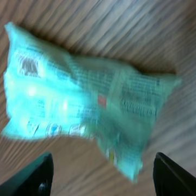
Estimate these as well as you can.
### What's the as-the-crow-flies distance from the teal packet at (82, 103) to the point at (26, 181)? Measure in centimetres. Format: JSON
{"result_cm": 6}

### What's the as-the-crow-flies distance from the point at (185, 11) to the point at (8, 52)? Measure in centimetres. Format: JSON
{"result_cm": 13}

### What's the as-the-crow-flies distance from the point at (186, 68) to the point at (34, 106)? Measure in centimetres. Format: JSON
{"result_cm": 11}

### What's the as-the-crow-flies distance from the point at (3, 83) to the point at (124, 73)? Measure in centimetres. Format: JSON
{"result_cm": 11}

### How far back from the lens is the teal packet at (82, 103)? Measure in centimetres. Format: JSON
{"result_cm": 12}

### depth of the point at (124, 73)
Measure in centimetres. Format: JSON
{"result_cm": 12}

